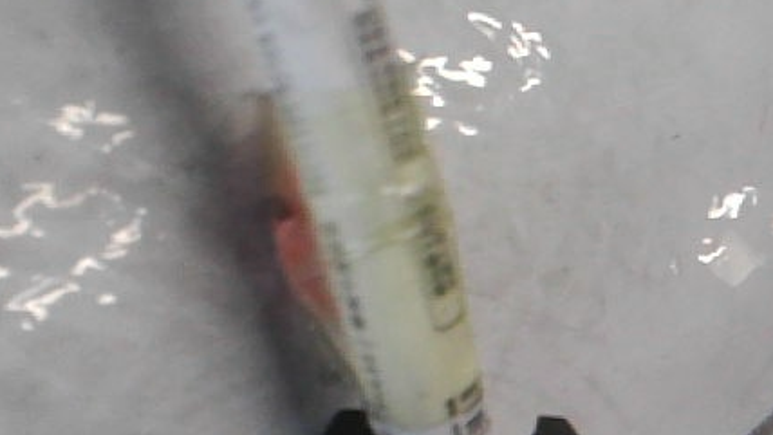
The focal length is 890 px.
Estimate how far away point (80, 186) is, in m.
0.10
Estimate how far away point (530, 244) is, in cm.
15.2
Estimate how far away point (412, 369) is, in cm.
10.0
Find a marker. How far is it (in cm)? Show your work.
Location: (349, 116)
Edge pixels: (316, 236), (445, 198)
Span in the image = sqrt((445 - 316)**2 + (236 - 198)**2) = 134 px
True span ~ 1.5 cm
Depth = focal length * true span / span in the image = 890 * 1.5 / 134 = 10.0 cm
